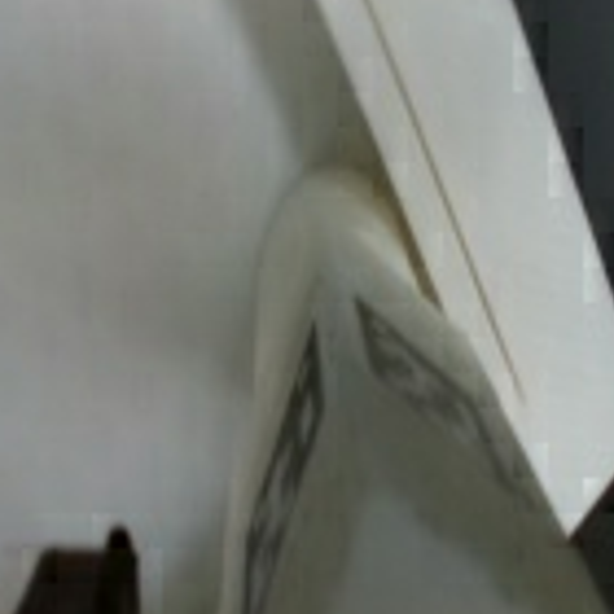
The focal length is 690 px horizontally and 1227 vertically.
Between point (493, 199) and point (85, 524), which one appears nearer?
point (493, 199)

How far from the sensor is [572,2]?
0.144 meters

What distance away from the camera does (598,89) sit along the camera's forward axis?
0.149 meters

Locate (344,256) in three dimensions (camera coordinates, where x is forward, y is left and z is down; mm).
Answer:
(113, -6, -5)

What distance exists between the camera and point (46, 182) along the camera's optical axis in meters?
0.141

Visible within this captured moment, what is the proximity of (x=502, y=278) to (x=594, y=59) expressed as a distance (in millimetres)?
45

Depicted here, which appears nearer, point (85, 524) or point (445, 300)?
point (445, 300)

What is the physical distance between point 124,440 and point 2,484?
2.5cm

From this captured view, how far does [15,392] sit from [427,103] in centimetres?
9.1

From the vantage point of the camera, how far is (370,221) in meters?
0.129

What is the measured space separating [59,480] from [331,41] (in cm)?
7.7

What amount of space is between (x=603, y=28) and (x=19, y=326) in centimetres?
12.8

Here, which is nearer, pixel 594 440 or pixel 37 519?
pixel 594 440

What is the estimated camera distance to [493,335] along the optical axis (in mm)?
128

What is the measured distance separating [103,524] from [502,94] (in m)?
0.099

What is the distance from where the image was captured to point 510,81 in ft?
0.385

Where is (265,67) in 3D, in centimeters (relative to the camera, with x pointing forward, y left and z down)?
(13.9, 0.8, -2.7)

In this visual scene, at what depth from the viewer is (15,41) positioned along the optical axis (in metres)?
0.135

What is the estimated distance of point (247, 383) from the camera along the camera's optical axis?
6.02 inches

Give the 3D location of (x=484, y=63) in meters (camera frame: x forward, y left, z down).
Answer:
(0.116, -0.031, -0.024)

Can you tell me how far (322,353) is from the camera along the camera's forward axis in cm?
8.8
